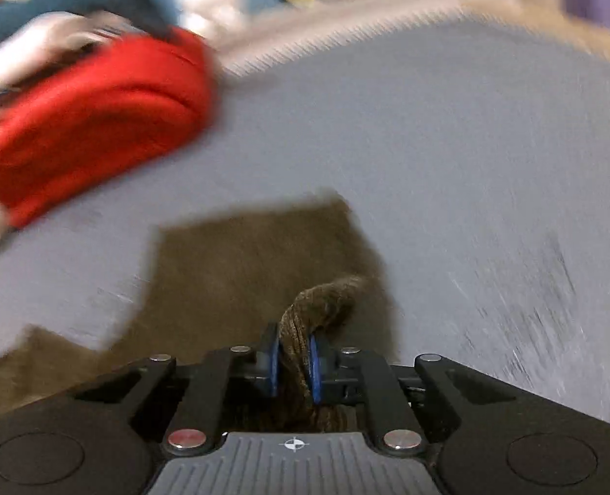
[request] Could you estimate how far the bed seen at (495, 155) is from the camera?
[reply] 357mm.
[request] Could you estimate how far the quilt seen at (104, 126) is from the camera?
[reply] 591mm.
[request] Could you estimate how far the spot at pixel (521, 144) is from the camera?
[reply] 360mm.
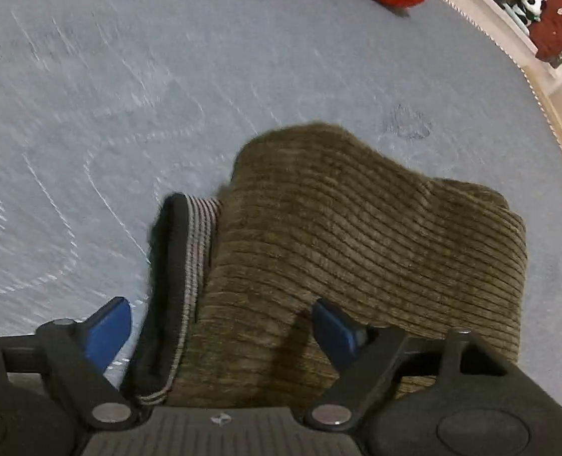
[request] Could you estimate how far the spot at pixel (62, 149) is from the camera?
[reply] 231mm.
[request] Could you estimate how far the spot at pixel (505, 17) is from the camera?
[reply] 1072mm.
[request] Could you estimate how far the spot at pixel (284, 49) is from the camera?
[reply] 418mm.
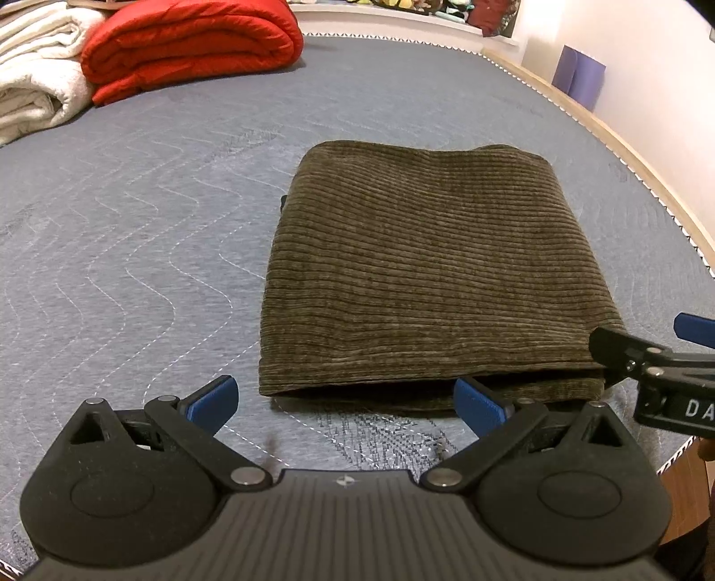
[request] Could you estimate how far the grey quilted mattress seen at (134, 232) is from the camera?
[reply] 293mm.
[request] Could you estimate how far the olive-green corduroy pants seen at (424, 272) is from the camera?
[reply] 202mm.
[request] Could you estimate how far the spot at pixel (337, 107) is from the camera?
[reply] 525mm.
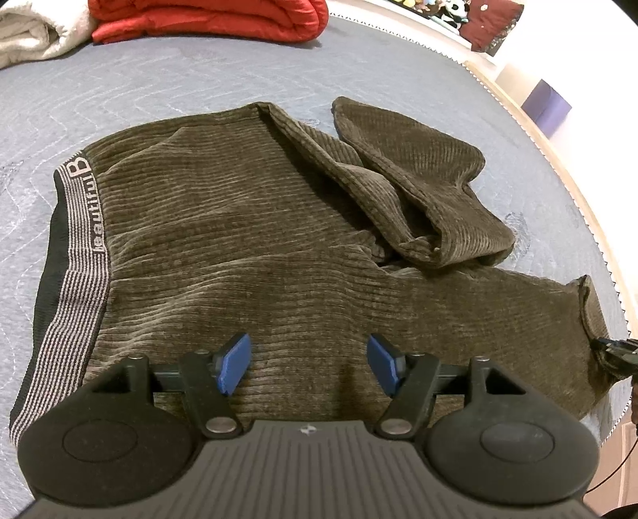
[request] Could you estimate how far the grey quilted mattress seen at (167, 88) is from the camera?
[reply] 362mm.
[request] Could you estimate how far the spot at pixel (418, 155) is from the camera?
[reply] 366mm.
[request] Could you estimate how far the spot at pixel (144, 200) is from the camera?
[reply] 234mm.
